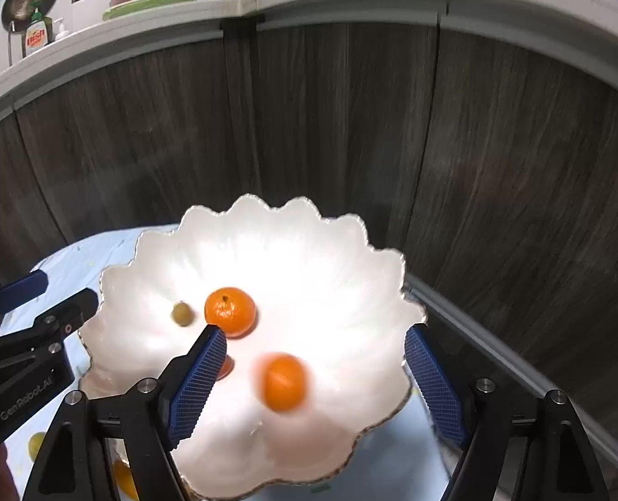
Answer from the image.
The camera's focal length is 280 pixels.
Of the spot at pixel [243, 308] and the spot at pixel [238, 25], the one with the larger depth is the spot at pixel [238, 25].
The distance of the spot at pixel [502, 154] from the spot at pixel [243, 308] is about 26.9 centimeters.
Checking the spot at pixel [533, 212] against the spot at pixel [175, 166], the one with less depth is the spot at pixel [533, 212].
